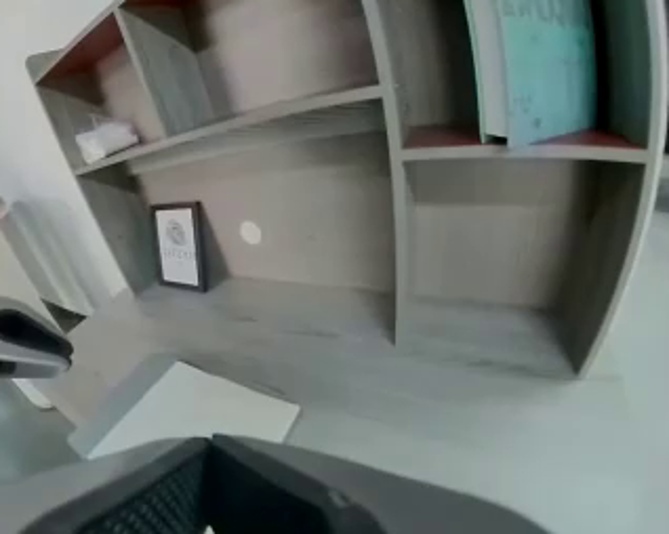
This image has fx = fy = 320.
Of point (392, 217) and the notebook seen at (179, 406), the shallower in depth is the notebook seen at (179, 406).
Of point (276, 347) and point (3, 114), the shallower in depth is point (276, 347).
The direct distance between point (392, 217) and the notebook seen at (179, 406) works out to 17.0 inches.
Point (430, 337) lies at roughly 19.3 inches from the camera.
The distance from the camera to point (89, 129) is 20.2 inches.
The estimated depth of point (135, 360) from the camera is 19.0 inches.
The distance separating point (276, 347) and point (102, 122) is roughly 23.0 inches.
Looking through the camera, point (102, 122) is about 20.2 inches away.
